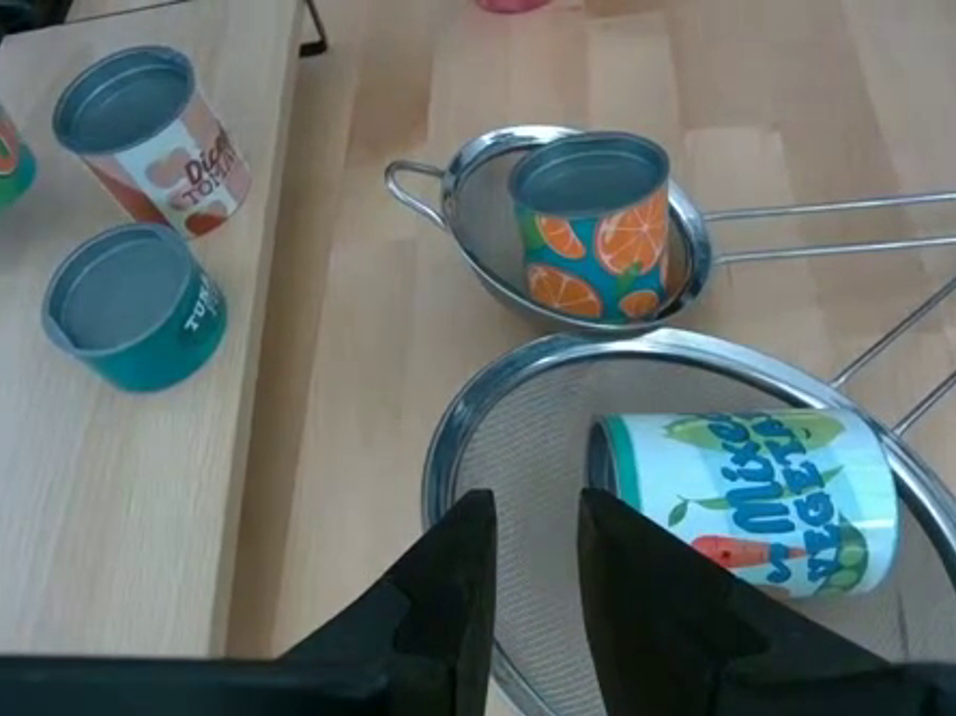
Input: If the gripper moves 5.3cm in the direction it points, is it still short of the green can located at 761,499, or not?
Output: yes
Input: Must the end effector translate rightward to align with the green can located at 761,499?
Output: yes
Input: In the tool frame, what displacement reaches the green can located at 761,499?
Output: 8.0cm to the right, 4.8cm down and 9.3cm forward
